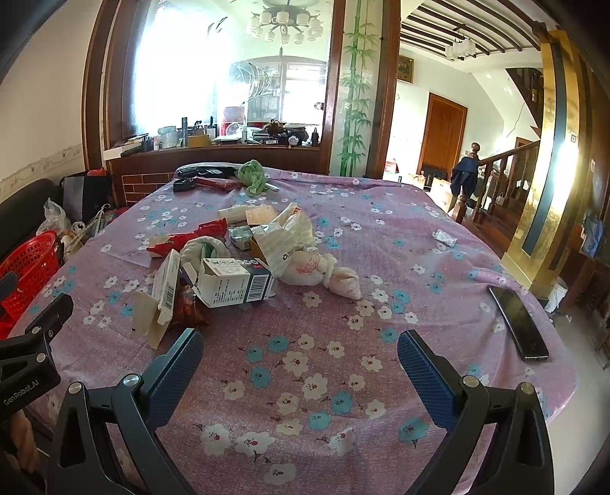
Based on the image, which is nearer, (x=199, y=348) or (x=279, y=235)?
(x=199, y=348)

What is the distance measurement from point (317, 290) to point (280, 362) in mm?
113

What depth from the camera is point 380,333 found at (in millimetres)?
238

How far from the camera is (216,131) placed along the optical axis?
3.109 ft

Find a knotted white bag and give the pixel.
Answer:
(313, 263)

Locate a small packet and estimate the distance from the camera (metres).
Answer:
(446, 238), 0.445 metres

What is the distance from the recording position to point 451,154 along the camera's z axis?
3.766m

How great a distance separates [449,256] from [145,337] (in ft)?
1.634

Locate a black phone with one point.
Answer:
[519,324]

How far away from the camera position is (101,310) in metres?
0.214

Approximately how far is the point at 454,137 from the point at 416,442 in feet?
17.658

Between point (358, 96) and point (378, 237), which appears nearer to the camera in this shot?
point (378, 237)

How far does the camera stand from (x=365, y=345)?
0.737ft

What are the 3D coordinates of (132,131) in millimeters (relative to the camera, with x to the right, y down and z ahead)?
(-1042, -815, 999)

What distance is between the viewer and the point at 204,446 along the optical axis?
120 mm

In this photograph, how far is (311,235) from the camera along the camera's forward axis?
1.042 feet

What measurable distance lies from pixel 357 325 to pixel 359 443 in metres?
0.137

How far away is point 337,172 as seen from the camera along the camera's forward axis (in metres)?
1.120

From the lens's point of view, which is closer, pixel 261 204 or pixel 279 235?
pixel 279 235

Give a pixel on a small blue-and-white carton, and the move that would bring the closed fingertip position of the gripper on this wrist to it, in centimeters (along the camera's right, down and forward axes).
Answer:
(233, 282), offset (-6.5, -1.8, 8.6)

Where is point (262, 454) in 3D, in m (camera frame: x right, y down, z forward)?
(-0.026, 0.131, 0.119)
